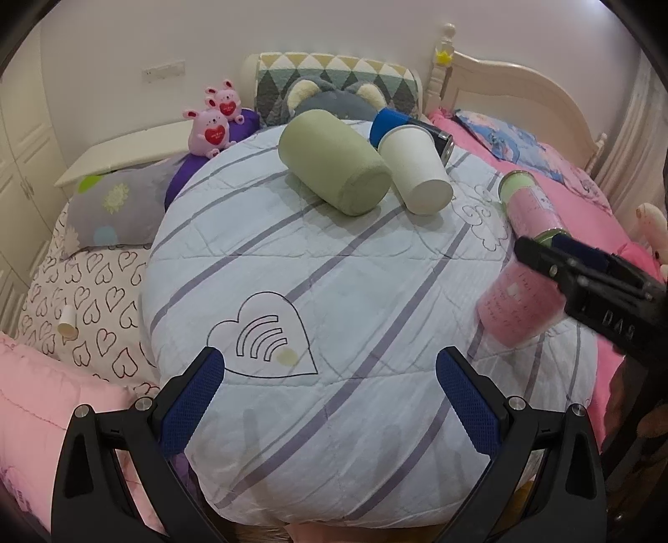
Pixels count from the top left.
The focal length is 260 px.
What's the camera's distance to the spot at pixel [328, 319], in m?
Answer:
0.170 meters
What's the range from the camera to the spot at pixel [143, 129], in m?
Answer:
0.940 meters
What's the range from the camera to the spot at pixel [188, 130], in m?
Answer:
0.882 meters
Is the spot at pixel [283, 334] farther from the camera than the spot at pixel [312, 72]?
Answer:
no
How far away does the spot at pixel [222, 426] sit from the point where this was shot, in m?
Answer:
0.120 meters
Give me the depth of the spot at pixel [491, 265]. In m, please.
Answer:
0.223 meters
